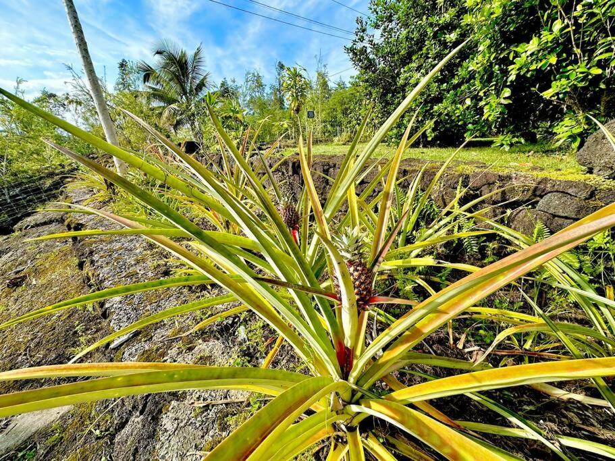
Width across the ripening pineapple at <356, 264>, please. Report lengths in meters.
Answer: 0.067 m
How wide is the pineapple crown leaves at <351, 243>, so I know how far to open the claw in meters?
Answer: 0.068 m
how long is the ripening pineapple at <356, 264> actually, not in the image
Report lengths in meters.
Answer: 0.152 m
What is the distance between the camera and the pineapple crown leaves at <351, 243> in meters?
Answer: 0.513 m
